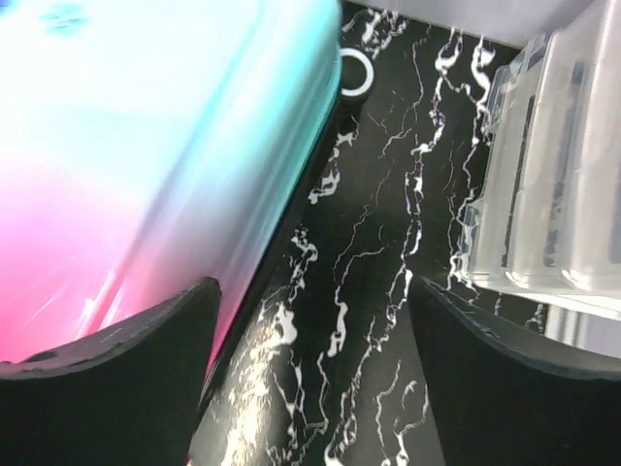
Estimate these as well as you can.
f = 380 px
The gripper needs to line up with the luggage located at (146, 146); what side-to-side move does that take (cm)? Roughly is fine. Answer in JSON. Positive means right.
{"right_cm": -6}
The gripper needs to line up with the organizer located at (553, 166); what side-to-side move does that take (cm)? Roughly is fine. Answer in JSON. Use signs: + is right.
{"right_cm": 19}
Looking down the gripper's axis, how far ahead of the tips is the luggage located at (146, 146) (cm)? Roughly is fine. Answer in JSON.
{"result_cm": 3}
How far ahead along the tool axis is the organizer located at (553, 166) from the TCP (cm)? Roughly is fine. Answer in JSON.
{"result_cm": 15}
